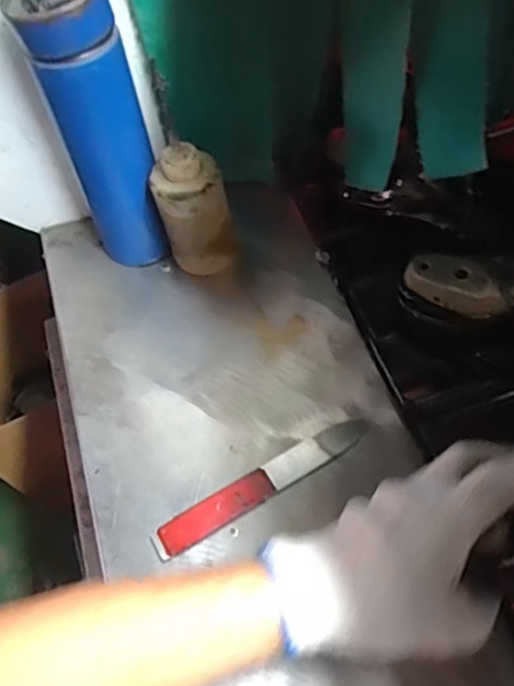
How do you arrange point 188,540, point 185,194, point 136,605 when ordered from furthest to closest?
1. point 185,194
2. point 188,540
3. point 136,605

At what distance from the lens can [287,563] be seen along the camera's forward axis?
0.33 m

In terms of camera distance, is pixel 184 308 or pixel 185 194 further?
pixel 184 308

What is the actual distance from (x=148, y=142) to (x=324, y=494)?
297mm

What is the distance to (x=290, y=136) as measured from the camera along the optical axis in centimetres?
55.2

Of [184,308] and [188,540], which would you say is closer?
[188,540]

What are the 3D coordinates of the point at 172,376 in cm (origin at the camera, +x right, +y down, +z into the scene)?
(-6.7, 2.6, 48.2)

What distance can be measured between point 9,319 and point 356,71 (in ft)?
2.60

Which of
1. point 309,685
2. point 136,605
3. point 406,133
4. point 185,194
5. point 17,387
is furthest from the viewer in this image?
point 17,387

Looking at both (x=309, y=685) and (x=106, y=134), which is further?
(x=106, y=134)

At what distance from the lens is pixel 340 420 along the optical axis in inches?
17.48

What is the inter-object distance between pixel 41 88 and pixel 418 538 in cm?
36.9

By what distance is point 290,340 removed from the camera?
493 mm

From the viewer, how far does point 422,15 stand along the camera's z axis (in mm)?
466

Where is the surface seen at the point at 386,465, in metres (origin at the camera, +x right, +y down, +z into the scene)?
(0.090, 0.085, 0.422)

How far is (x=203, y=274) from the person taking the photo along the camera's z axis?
0.54m

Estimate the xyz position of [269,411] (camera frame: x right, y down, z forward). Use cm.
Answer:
(1.0, 5.1, 45.3)

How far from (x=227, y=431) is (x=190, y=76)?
0.946ft

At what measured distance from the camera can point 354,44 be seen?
0.49m

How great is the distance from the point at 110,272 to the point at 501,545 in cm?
37.9

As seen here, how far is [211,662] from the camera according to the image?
321 millimetres

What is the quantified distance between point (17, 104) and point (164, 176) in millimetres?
132

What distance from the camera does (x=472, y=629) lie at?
32.4 centimetres
